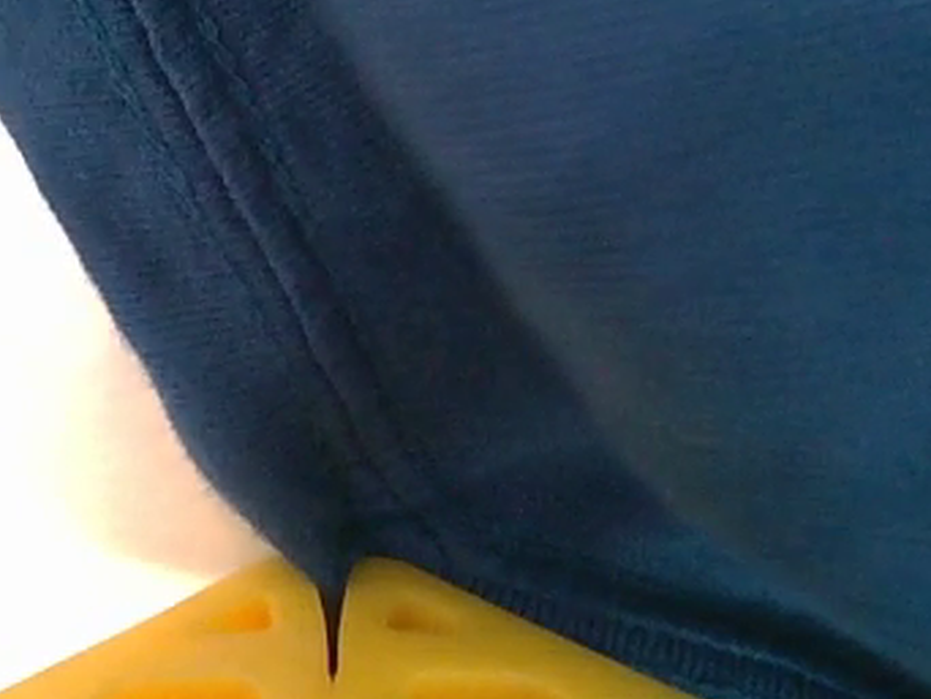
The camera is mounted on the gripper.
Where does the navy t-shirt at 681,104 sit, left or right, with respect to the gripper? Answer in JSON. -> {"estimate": "right"}
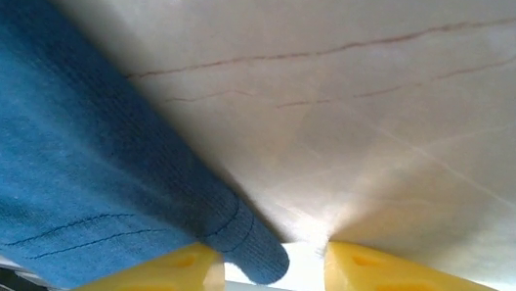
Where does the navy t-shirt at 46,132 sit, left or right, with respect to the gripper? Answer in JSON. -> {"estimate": "left"}
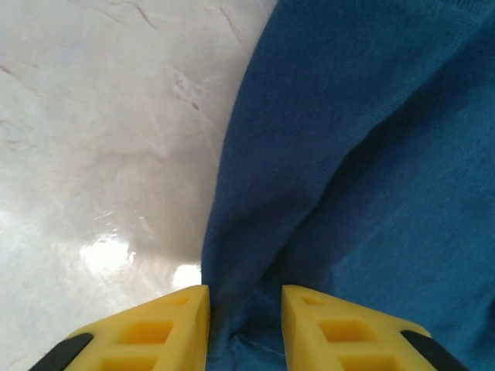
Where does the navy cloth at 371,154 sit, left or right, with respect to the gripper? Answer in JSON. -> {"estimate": "right"}
